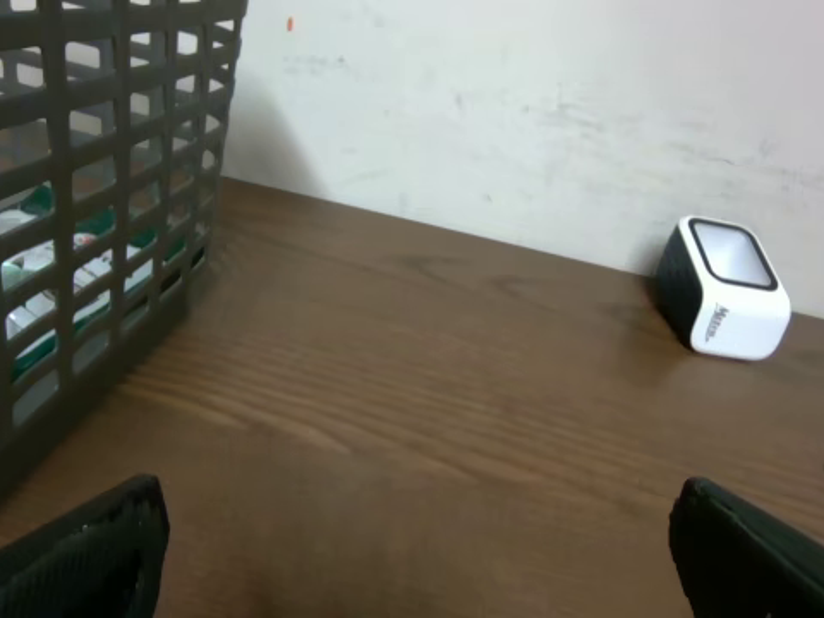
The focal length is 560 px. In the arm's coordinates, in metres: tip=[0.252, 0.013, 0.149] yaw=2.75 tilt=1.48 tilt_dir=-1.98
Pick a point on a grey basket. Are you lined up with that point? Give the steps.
Grey basket: at (47, 93)
Where the gripper would land, going straight down: below the image
Error right in the image ≈ -0.135 m
Error up in the image ≈ 0.137 m
Image right, in the arm's axes = (cos(yaw), sin(yaw)) = (cos(2.75), sin(2.75)) = (-0.924, 0.382)
Image up, in the arm's axes = (-sin(yaw), cos(yaw)) = (-0.382, -0.924)
Move = error right × image right + error up × image up = -0.135 × (-0.924, 0.382) + 0.137 × (-0.382, -0.924) = (0.072, -0.178) m
Goal = tip + move = (0.252, 0.013) + (0.072, -0.178) = (0.324, -0.165) m
Distance to move = √(0.072² + (-0.178)²) = 0.192 m
Lined up (within 0.02 m)? 0.192 ≥ 0.02, so no
